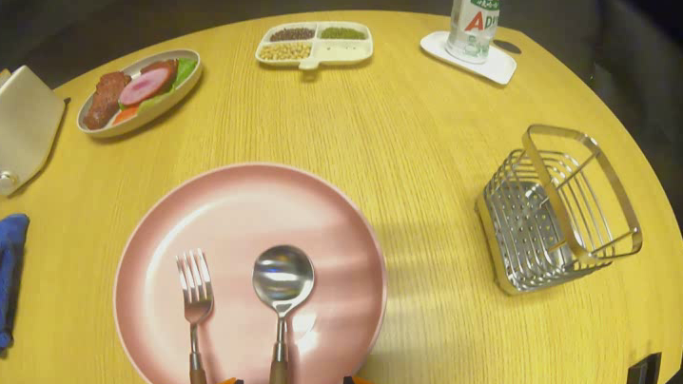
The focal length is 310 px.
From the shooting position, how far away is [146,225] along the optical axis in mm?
197

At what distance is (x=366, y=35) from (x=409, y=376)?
48.1 centimetres

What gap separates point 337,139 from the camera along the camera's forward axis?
0.285m

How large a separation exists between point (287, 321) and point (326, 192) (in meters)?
0.107

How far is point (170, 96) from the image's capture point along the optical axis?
30.0 cm

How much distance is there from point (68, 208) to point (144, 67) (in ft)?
0.983

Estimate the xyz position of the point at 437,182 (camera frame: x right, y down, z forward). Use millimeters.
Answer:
(81, -11, 253)

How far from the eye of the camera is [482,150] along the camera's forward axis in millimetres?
282

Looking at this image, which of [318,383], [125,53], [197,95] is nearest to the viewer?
[318,383]

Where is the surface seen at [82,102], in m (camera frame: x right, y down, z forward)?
(-0.456, -0.232, 0.391)

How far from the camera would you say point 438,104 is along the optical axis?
1.070ft

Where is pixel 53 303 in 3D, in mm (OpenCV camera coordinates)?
(-272, 104, 173)

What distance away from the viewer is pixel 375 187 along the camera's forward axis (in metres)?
0.249

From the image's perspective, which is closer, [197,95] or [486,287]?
[486,287]

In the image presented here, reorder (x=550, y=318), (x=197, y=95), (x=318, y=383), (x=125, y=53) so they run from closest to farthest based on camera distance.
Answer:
(x=318, y=383), (x=550, y=318), (x=197, y=95), (x=125, y=53)

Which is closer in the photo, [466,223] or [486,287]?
[486,287]

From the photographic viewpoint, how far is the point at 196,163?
0.271m

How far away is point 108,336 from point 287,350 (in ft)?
0.497

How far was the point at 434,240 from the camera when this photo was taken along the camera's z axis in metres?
0.217

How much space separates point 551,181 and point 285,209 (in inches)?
7.17

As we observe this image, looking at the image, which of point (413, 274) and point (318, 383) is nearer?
point (318, 383)

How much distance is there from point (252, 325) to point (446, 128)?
272 mm

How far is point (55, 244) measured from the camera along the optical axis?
8.45 inches
